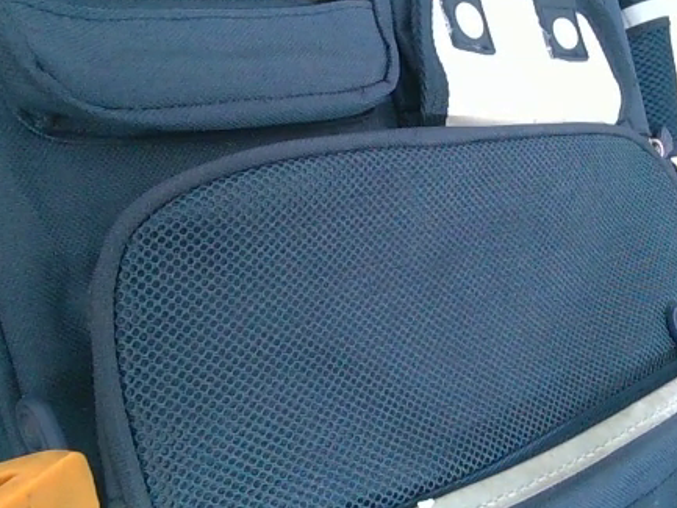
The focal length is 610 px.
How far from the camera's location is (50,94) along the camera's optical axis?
0.432ft

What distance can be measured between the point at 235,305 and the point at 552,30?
17.9 centimetres

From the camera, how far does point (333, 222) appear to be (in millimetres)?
160

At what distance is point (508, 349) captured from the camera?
181 mm

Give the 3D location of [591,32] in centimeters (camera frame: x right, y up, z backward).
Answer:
(11.0, 9.7, -25.8)

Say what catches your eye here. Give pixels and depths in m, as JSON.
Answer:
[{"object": "backpack", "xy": [200, 49], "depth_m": 0.157}]

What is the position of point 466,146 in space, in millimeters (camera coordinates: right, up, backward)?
(40, 34, -188)

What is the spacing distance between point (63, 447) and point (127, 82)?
0.266 ft

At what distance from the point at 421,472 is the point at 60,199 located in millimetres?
108

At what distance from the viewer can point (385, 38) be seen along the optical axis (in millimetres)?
189

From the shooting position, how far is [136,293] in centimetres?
13.4

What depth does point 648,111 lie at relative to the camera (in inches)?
12.41

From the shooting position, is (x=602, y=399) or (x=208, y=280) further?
(x=602, y=399)

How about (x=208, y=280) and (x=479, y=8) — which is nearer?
(x=208, y=280)

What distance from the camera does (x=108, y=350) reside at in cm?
13.0

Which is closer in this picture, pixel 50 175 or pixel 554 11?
pixel 50 175

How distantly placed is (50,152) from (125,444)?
66 millimetres

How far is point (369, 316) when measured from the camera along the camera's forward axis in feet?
0.527
